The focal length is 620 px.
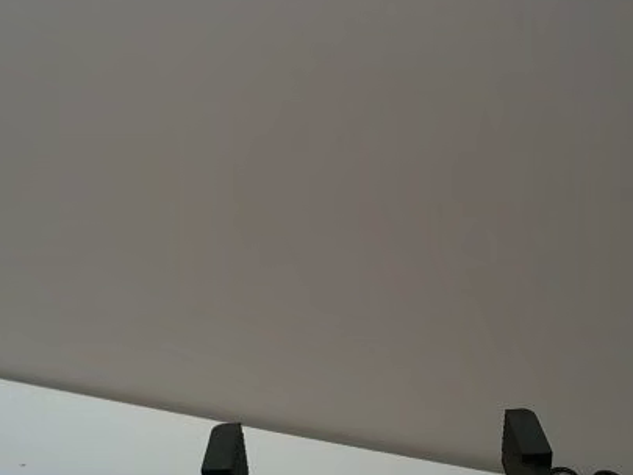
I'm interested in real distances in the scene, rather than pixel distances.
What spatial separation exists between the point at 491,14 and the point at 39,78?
30.5 centimetres

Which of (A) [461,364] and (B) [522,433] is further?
(A) [461,364]

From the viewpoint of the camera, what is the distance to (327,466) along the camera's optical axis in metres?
0.42

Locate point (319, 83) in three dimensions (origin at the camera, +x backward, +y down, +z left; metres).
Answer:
(-0.386, -0.095, -0.003)

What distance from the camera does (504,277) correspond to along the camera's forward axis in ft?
1.27

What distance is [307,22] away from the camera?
1.241ft

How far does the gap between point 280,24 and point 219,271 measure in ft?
0.56

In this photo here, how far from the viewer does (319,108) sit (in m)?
0.39

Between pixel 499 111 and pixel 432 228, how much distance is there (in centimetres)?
8.3

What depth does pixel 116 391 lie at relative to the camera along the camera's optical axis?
0.50 metres

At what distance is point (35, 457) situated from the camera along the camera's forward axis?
42.3 centimetres

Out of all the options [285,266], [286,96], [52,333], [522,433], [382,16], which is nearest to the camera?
[522,433]

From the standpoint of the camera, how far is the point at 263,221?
16.72 inches

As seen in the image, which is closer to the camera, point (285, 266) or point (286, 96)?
point (286, 96)

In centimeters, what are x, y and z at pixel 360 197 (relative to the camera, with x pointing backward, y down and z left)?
(-40.0, -2.5, -2.9)

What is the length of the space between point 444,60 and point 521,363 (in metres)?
0.20

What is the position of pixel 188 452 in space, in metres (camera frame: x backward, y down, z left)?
(-0.428, 0.151, 0.089)

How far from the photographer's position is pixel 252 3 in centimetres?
38.5

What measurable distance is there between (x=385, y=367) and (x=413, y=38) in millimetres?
220

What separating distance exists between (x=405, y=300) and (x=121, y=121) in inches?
9.03

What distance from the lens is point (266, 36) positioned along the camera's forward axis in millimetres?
388

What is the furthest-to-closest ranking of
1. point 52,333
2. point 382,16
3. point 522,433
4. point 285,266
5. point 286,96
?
point 52,333 > point 285,266 > point 286,96 > point 382,16 > point 522,433

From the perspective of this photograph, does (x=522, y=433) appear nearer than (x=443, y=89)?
Yes
